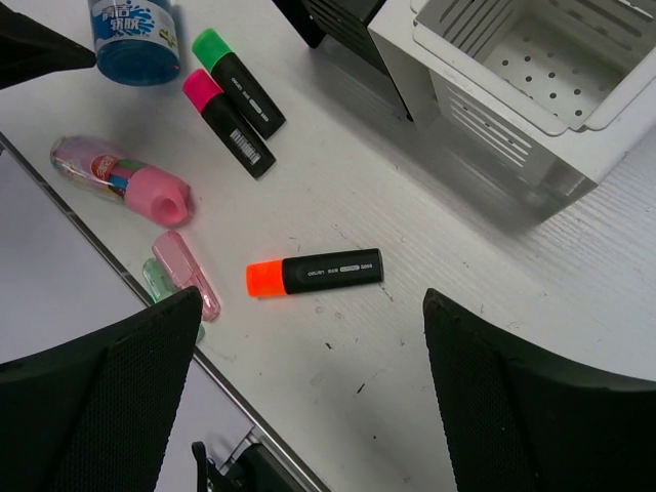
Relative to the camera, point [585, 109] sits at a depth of 226 mm.
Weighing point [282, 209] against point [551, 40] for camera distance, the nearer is point [551, 40].
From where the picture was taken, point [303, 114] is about 312 mm away.
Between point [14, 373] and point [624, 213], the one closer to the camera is point [14, 373].
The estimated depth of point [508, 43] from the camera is 237 mm.
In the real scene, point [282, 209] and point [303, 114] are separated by 76 mm, point to point.
